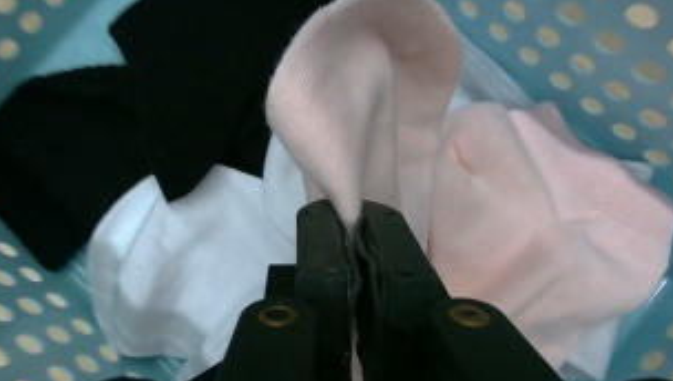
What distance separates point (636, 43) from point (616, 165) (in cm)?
4.4

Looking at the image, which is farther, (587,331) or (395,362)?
(587,331)

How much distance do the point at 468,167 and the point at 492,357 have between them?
115 mm

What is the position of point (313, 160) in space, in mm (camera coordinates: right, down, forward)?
(-5, -6, 101)

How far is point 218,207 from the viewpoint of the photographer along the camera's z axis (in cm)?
19.5

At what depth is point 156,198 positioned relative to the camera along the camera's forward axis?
0.193 meters

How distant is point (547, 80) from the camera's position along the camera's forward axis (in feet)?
0.638

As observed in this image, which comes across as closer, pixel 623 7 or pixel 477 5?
pixel 623 7

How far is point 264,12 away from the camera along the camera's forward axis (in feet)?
0.653

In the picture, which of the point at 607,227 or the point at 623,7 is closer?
the point at 623,7

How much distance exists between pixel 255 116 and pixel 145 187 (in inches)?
2.21

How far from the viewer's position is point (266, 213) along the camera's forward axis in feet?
0.605

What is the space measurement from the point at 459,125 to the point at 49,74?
0.168m

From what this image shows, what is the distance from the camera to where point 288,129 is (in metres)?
0.099

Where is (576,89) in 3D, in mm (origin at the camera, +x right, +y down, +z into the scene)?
(89, -37, 188)

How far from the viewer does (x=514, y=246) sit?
17.2 centimetres

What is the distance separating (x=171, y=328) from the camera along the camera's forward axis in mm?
191

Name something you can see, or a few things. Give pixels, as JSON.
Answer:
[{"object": "pink cloth", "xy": [366, 87]}]
